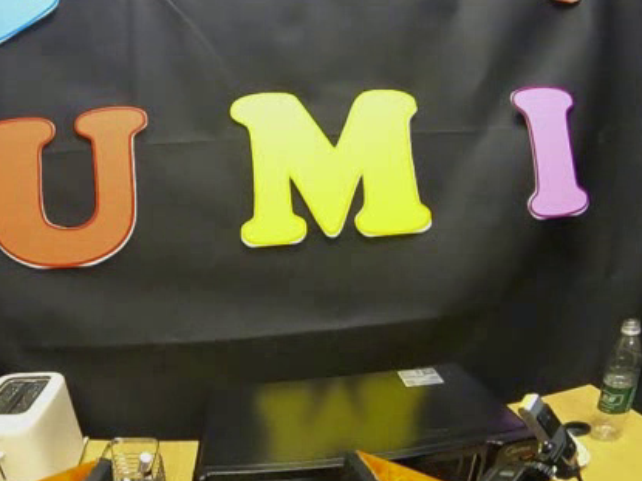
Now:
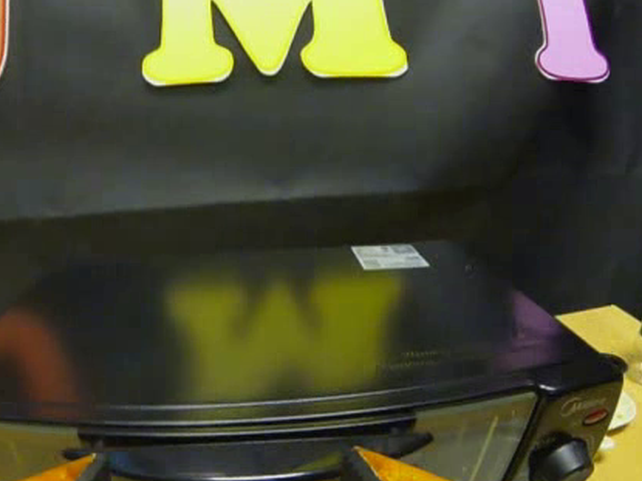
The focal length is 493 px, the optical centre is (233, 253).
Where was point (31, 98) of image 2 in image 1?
[155, 251]
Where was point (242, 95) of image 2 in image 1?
[311, 252]
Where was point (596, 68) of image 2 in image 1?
[577, 203]
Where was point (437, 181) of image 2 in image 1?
[451, 306]
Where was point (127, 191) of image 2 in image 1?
[233, 323]
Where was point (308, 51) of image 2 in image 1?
[360, 217]
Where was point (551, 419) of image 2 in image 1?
[501, 458]
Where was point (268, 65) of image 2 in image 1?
[331, 230]
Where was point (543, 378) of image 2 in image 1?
[499, 436]
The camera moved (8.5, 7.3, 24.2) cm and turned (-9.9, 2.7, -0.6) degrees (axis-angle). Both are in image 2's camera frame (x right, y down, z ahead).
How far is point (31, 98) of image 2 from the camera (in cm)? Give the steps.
Match in image 1: (155, 251)
Lens distortion: too large to triangulate
Depth: about 53.2 cm
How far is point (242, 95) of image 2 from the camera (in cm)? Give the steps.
Match in image 1: (311, 252)
Lens distortion: too large to triangulate
Depth: about 55.1 cm
